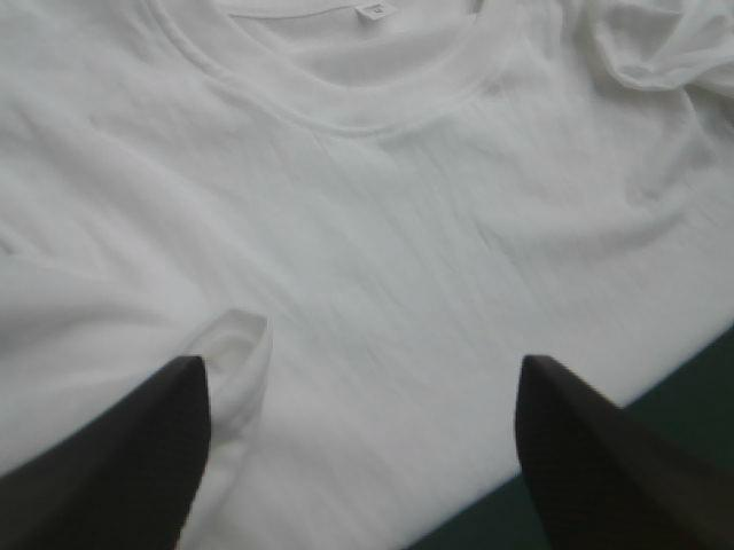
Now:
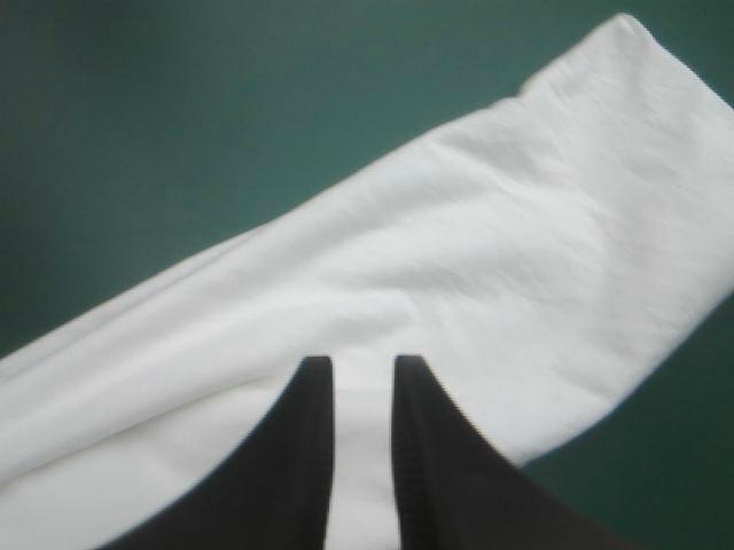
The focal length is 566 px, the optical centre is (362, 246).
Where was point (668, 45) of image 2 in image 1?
out of view
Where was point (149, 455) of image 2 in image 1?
[176, 169]
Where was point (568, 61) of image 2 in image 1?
out of view
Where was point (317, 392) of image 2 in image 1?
on the gripper
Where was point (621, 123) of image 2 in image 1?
out of view
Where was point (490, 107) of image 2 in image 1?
out of view
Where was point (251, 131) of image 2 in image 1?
out of view
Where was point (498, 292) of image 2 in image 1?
[531, 106]
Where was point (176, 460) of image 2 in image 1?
[203, 180]
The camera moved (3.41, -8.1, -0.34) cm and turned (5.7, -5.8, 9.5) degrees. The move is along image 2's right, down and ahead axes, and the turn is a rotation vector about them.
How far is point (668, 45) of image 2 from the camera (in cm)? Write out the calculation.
In image 1: out of view, so can't triangulate
Depth ≈ 36.1 cm
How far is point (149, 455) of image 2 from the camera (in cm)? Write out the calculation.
In image 1: (176, 169)
Lens distortion: small
Without the rotation = (176, 169) rotated by (-5.7, 5.8, -9.5) degrees = (233, 253)
Shift in y = 253 - 455 = -202 px
Pixels from centre = 253 - 246 = 7 px
Depth = (focal length · move down - pixels from centre · move ahead) / shift = (566 · (-8.1) - 7 · (-0.34)) / (-202) = (-4584.6 - (-2.38)) / (-202) = -4582.22 / (-202) = 22.7 cm
